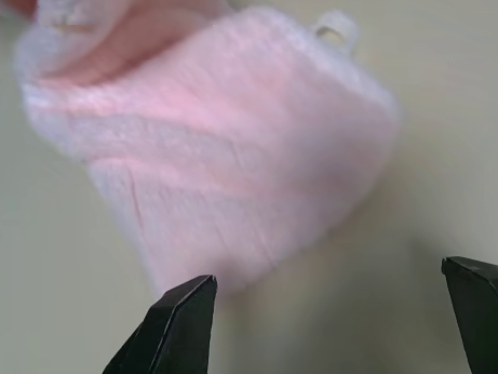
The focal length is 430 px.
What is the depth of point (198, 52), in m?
0.191
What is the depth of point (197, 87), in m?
0.193
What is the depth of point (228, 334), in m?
0.167
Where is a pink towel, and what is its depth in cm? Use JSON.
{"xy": [230, 135], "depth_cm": 18.4}
